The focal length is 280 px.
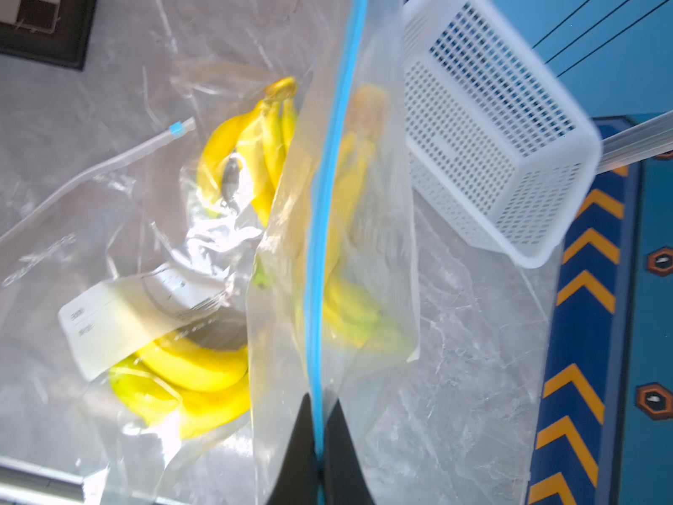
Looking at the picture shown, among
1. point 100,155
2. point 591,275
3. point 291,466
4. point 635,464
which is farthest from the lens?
point 591,275

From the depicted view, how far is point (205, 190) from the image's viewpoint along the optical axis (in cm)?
34.4

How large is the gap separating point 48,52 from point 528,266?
0.65 meters

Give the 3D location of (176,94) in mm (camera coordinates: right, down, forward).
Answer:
(-220, -202, 372)

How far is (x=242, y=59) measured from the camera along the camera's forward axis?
0.41 m

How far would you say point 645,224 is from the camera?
0.51m

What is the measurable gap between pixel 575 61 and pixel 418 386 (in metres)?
0.55

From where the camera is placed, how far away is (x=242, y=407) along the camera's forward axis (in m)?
0.29

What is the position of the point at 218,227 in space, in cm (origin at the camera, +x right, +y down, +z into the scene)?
(-14.8, -2.9, 34.7)

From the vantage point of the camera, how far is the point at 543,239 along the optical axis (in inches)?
15.98

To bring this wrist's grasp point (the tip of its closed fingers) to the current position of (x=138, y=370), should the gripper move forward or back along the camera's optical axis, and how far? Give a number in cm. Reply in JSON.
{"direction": "forward", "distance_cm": 15.3}

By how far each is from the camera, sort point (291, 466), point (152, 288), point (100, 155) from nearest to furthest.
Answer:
point (291, 466)
point (152, 288)
point (100, 155)

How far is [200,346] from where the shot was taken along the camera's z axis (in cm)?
28.0

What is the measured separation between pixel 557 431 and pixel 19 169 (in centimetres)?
86.5

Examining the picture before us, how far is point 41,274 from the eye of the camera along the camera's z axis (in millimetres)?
306

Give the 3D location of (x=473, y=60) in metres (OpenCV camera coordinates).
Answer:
(0.223, -0.294, 0.471)

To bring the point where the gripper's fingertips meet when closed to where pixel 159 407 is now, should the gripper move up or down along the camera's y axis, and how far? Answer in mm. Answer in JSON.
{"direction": "down", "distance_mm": 81}

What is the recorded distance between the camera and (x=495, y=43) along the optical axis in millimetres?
441

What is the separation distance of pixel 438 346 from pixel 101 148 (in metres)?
0.53

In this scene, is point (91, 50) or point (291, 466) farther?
point (91, 50)

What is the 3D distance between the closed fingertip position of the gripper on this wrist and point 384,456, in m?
0.38

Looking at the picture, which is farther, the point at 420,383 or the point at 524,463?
the point at 524,463

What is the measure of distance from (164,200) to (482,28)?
0.52 meters

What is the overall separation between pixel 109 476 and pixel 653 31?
32.55 inches

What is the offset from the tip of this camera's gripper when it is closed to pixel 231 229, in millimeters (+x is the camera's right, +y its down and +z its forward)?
(-130, -76, 258)

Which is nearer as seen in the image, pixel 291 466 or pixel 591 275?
pixel 291 466

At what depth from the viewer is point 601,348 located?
0.50 metres
